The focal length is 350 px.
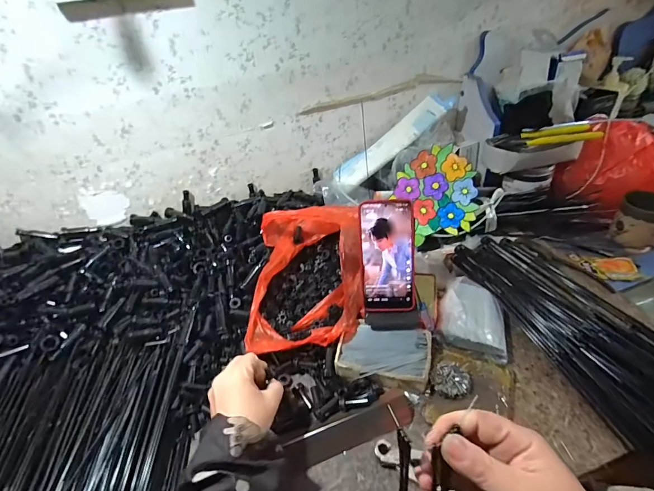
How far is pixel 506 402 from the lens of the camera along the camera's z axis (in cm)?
46.0

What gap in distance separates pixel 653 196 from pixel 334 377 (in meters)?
0.746

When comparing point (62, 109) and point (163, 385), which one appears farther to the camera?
point (62, 109)

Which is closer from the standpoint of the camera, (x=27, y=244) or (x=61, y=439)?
(x=61, y=439)

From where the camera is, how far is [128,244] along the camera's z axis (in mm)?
707

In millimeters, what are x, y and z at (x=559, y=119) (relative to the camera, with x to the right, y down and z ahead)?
(541, -292, 814)

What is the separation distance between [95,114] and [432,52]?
0.681 metres

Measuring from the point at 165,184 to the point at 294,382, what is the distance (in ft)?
1.601

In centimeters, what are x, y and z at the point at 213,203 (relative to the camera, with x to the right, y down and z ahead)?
(-25.5, -9.5, 78.9)

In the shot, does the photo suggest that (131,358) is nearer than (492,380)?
No

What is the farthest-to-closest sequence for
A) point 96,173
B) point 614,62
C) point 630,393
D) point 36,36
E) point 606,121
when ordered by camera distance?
point 614,62 > point 606,121 > point 96,173 > point 36,36 > point 630,393

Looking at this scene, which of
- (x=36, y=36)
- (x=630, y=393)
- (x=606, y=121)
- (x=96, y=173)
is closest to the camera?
(x=630, y=393)

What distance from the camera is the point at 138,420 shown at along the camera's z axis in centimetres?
46.2

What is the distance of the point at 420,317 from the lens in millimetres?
516

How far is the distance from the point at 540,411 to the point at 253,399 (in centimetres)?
36.2

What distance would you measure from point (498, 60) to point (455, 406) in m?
0.753

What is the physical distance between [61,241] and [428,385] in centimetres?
73.6

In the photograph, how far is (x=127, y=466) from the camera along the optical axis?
422 mm

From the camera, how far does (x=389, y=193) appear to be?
715mm

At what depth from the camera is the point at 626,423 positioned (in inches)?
16.20

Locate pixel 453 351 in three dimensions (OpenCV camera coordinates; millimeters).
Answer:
(188, 158, 522)

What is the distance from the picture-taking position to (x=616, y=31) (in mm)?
877

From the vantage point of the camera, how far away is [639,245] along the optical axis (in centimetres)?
71.6
